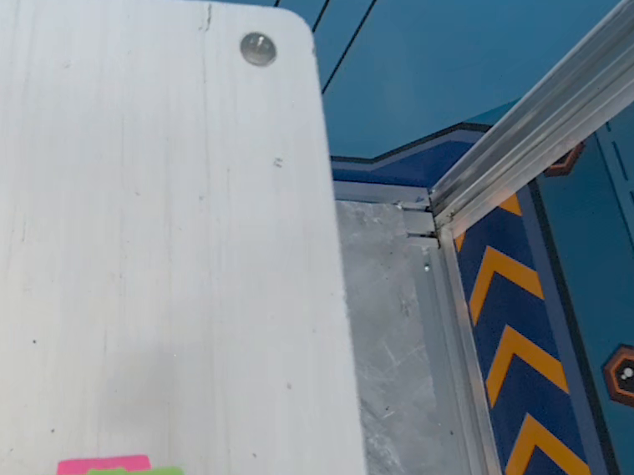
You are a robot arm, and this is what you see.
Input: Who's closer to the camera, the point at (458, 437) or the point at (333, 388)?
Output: the point at (333, 388)
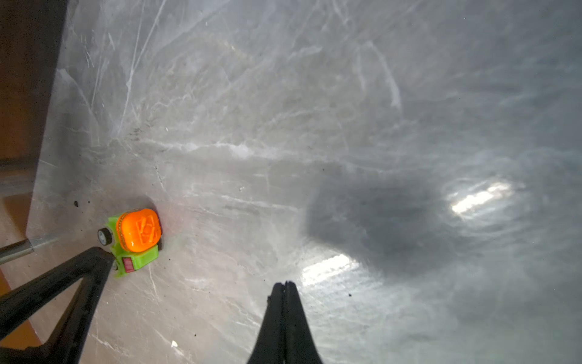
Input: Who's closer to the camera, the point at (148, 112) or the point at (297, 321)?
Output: the point at (297, 321)
